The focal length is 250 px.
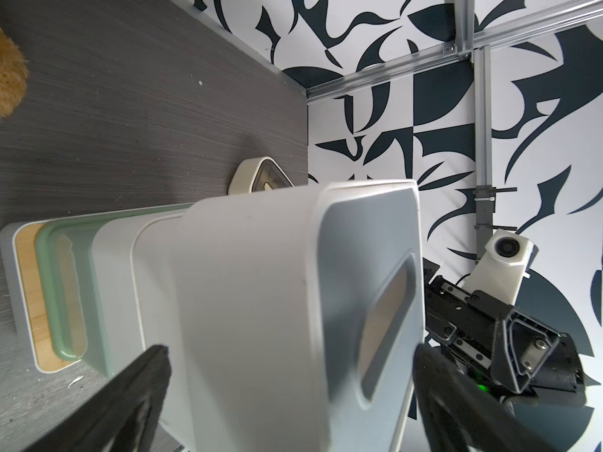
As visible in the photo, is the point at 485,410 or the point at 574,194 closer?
the point at 485,410

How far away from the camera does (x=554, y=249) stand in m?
0.59

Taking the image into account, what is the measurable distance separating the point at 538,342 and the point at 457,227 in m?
0.48

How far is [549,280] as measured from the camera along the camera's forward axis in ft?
1.96

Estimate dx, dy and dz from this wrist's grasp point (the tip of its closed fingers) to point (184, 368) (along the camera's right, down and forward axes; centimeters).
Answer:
(-4.7, 1.3, 1.6)

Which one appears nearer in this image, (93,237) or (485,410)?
(485,410)

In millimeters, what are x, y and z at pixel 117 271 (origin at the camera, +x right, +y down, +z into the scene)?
(-112, 26, 146)

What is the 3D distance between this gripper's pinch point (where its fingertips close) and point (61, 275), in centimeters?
21.8

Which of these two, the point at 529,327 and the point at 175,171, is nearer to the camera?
the point at 529,327

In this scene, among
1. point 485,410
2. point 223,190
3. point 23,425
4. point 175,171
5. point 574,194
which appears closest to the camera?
point 485,410

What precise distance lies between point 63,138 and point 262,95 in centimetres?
42.9

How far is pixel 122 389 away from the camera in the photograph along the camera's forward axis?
0.239 ft

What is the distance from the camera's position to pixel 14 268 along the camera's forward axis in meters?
0.20

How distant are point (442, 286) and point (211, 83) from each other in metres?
0.50

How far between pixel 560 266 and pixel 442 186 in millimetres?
279

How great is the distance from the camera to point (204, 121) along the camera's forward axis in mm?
461

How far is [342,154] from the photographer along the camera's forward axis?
82.3cm

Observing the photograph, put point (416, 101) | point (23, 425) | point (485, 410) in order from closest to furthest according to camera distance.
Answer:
point (485, 410), point (23, 425), point (416, 101)

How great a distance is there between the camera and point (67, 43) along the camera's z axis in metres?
0.29

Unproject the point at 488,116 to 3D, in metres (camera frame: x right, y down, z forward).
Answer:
(0.436, -0.243, 0.616)

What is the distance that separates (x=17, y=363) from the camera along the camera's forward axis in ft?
0.86

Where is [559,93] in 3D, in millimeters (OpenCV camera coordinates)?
(549, -266, 570)

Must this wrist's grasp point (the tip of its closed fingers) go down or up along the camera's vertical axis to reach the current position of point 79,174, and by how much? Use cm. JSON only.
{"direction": "up", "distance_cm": 10.9}

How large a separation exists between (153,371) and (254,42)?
0.68 m

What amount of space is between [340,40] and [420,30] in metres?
0.18

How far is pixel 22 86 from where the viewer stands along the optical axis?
20.7 cm

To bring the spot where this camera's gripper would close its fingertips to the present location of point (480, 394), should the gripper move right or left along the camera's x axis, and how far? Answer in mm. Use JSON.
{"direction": "right", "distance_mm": 55}
